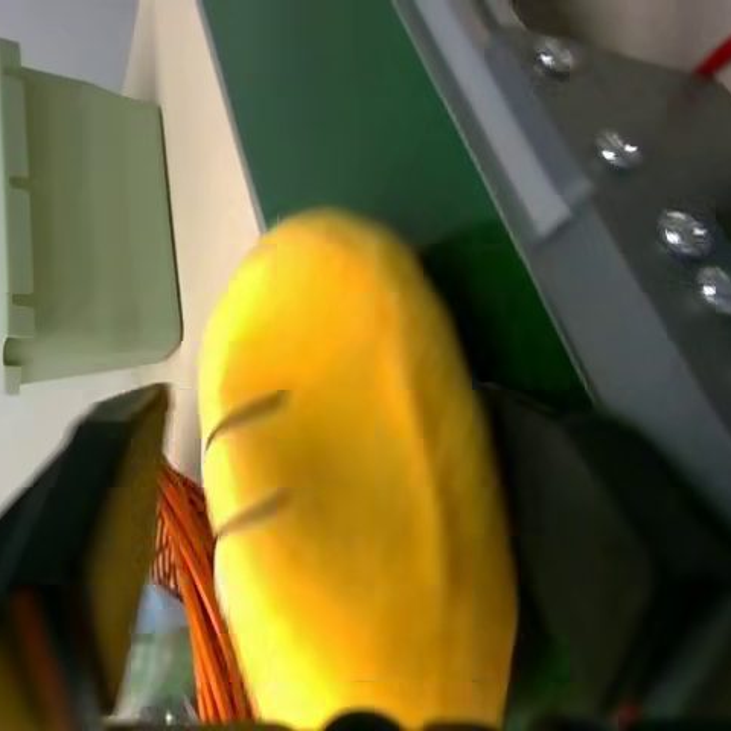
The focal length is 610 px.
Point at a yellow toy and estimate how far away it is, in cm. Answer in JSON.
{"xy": [366, 571], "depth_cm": 9.1}
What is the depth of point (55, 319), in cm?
46.8
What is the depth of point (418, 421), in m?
0.092
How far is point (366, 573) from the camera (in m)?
0.091
